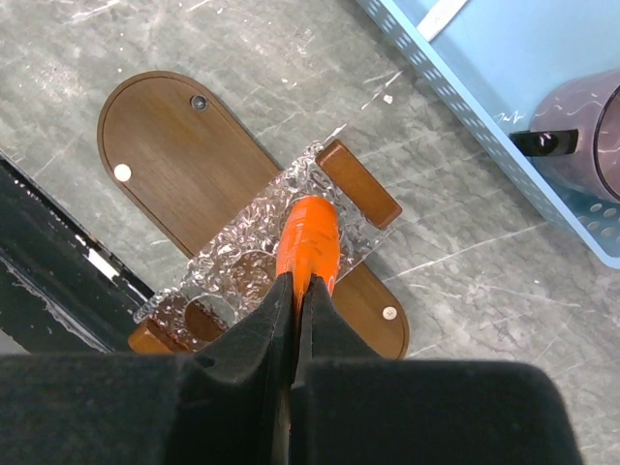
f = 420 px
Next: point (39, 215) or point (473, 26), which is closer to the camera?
Point (473, 26)

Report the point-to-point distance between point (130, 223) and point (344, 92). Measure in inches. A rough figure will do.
8 inches

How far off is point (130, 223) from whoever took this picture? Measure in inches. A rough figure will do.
14 inches

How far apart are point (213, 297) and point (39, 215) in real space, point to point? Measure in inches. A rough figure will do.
7 inches

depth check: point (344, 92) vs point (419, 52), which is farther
Point (344, 92)

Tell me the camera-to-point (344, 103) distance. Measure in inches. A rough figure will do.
13 inches

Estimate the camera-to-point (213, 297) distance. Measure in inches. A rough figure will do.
11 inches

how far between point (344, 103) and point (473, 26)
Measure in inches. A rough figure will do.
4 inches

